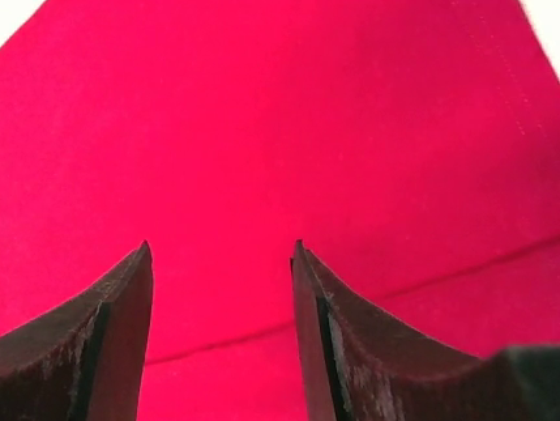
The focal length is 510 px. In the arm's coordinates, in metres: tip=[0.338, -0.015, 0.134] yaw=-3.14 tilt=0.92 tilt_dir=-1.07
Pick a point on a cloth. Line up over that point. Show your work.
Cloth: pixel (281, 62)
Going straight down, the gripper lands at: (357, 214)
Error right in the picture: about -0.039 m
Error up in the picture: about 0.075 m
Picture right, in the arm's axes = (cos(yaw), sin(yaw)) = (cos(-3.14), sin(-3.14)) = (-1.000, -0.002)
Picture up, in the arm's axes = (-sin(yaw), cos(yaw)) = (0.002, -1.000)
Move = error right * picture right + error up * picture up = -0.039 * (-1.000, -0.002) + 0.075 * (0.002, -1.000) = (0.039, -0.075) m
Goal = tip + move = (0.338, -0.015) + (0.039, -0.075) = (0.377, -0.090) m
Distance to move = sqrt(0.039^2 + (-0.075)^2) = 0.085 m
Already lined up (within 0.02 m)? 0.085 >= 0.02, so no
